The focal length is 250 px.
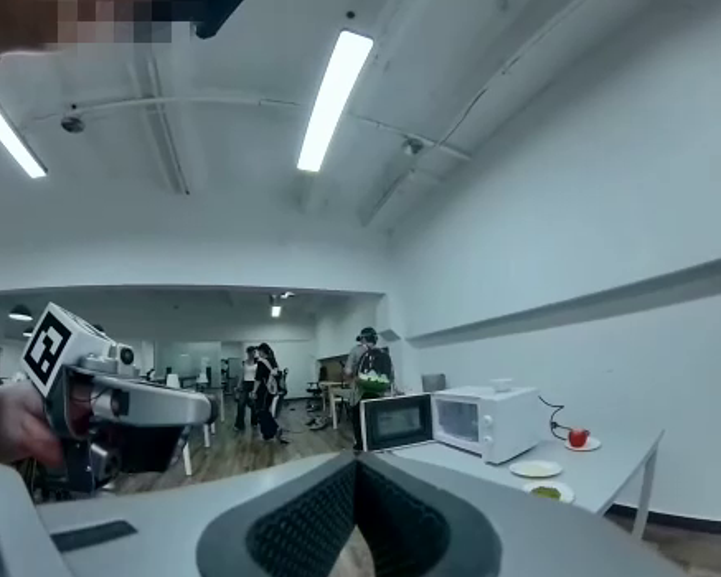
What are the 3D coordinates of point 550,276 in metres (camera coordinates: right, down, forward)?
(1.357, -0.135, 1.553)

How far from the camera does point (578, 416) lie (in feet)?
4.142

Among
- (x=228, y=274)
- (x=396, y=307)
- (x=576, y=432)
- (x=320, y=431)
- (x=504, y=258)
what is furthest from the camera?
(x=320, y=431)

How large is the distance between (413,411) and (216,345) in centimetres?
517.3

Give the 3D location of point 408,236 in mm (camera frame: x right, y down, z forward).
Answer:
(644, -714, 3375)

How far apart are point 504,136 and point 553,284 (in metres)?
1.409

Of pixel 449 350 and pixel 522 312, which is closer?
pixel 522 312

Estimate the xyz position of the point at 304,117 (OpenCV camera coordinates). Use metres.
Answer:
(-0.525, -1.653, 2.201)

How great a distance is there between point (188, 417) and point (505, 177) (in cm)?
251.9

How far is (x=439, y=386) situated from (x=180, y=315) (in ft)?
17.461

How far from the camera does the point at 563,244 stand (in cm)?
146.8

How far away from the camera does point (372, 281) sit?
11.524 feet

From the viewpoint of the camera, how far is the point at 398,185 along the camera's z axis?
9.096 feet

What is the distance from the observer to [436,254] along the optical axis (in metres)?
2.810

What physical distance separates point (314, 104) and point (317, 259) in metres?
1.966

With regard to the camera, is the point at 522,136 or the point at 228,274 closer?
the point at 522,136

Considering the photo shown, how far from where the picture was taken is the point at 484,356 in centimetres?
219.2

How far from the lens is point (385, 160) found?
2.726m

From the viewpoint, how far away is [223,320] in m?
5.087

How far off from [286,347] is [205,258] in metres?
3.187

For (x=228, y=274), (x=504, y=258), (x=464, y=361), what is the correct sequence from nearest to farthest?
(x=504, y=258)
(x=464, y=361)
(x=228, y=274)

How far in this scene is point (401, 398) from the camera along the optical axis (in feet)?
3.637

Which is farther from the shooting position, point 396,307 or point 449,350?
point 396,307
